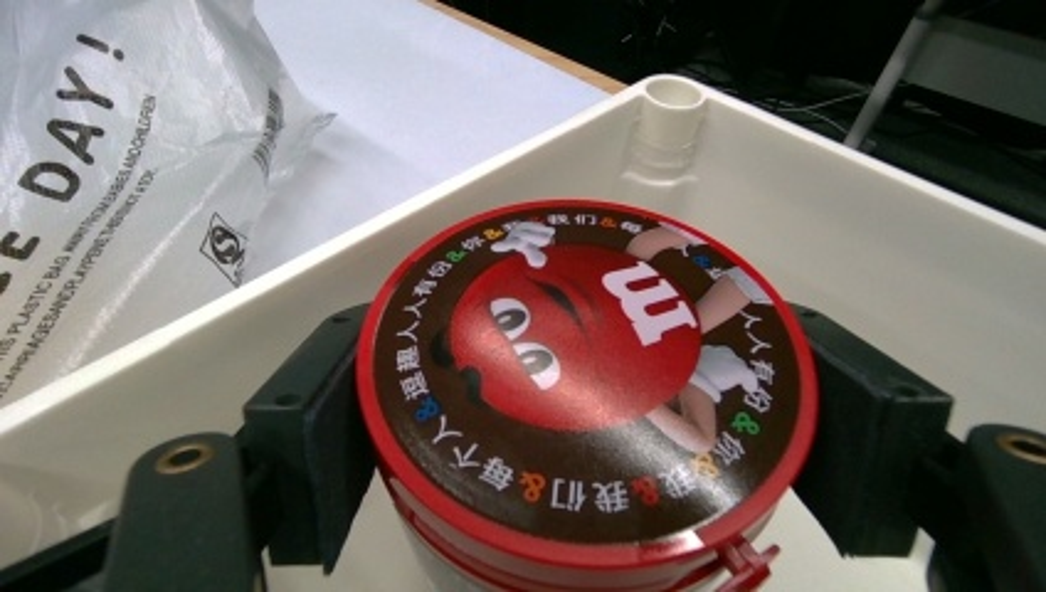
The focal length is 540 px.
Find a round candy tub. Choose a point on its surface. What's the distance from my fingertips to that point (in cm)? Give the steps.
Where the fingertips would meet: at (564, 337), depth ≈ 11.2 cm
Round candy tub: at (588, 395), depth ≈ 7.2 cm
Forward = object depth − fingertip depth = 7.2 − 11.2 = -4.0 cm
Right of the fingertips ≈ 0.0 cm
Down from the fingertips ≈ 0.5 cm
Straight-line distance = √(forward² + right² + down²) = √((-4.0)² + 0.0² + 0.5²) = 4.0 cm
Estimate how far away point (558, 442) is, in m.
0.067
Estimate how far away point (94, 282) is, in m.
0.135
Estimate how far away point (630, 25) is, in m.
1.480
